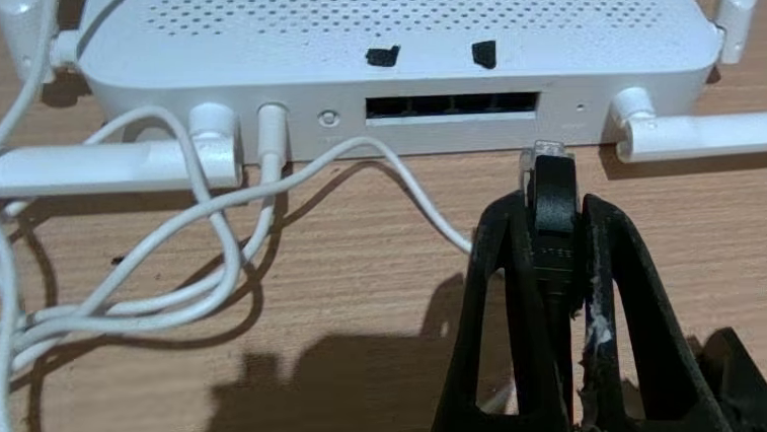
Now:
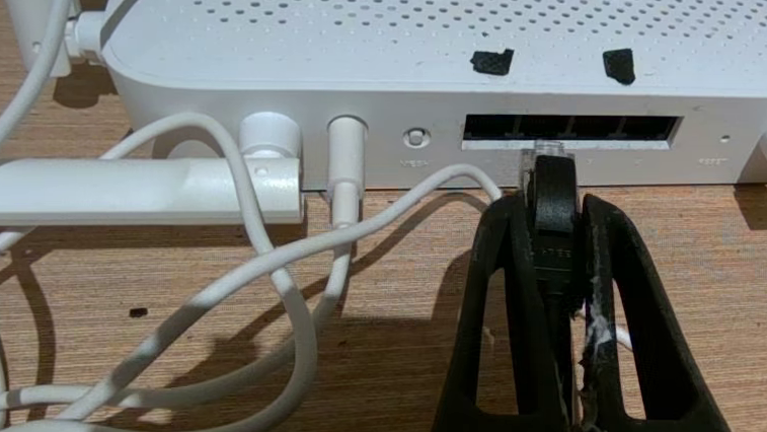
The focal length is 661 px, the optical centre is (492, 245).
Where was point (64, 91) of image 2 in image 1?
[49, 94]
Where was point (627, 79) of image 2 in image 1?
[490, 65]
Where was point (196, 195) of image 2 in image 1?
[155, 168]
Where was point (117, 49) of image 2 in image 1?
[89, 59]
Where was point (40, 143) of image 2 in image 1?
[34, 135]
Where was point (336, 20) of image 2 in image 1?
[260, 29]
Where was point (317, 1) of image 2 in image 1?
[245, 15]
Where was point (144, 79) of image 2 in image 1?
[112, 82]
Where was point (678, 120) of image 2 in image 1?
[538, 94]
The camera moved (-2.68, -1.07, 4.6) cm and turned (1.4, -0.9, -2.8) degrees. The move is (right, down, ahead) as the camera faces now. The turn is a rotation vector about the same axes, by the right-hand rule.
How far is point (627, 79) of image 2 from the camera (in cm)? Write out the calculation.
Same point in image 1: (490, 65)
Lens distortion: small
Without the rotation = (490, 65) rotated by (-1.4, 0.9, 2.8) degrees = (509, 83)
Parallax in x = 509 - 627 = -118 px
Pixels from centre = 509 - 492 = 17 px
Depth = (focal length * move right - pixels from centre * move ahead) / parallax = (661 * (-2.68) - 17 * 4.6) / (-118) = (-1771.48 - 78.2) / (-118) = -1849.68 / (-118) = 15.7 cm
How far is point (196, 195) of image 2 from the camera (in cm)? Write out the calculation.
Same point in image 1: (155, 168)
Lens distortion: small
Without the rotation = (155, 168) rotated by (-1.4, 0.9, 2.8) degrees = (173, 169)
Parallax in y = 169 - 195 = -26 px
Pixels from centre = 169 - 245 = -76 px
Depth = (focal length * move down - pixels from centre * move ahead) / parallax = (661 * (-1.07) - (-76) * 4.6) / (-26) = (-707.27 - (-349.6)) / (-26) = -357.67 / (-26) = 13.8 cm
